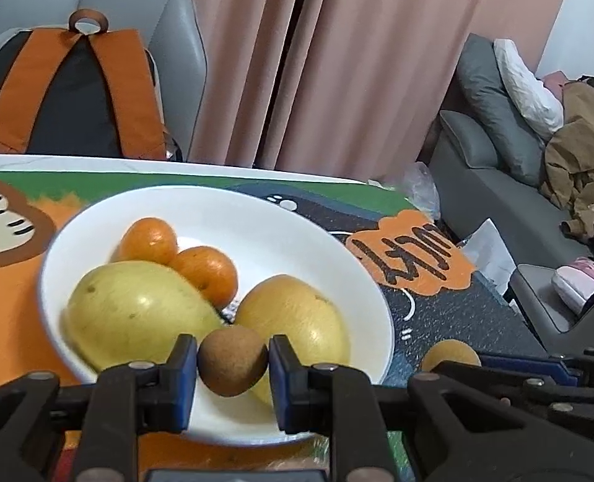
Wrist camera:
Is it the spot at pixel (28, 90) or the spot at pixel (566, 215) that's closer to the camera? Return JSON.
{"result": "spot at pixel (28, 90)"}
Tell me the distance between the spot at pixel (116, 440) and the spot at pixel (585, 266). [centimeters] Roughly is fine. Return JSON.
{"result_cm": 127}
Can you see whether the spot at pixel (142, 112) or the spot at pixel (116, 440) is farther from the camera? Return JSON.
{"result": "spot at pixel (142, 112)"}
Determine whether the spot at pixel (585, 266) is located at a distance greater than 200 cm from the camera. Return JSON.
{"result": false}
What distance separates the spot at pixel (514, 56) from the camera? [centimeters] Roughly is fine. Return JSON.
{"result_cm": 191}
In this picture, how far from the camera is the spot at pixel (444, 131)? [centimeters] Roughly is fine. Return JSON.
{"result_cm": 202}
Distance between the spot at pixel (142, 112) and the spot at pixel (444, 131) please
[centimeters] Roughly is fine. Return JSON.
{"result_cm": 171}
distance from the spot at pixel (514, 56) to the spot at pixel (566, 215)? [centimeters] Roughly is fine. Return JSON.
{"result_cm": 79}
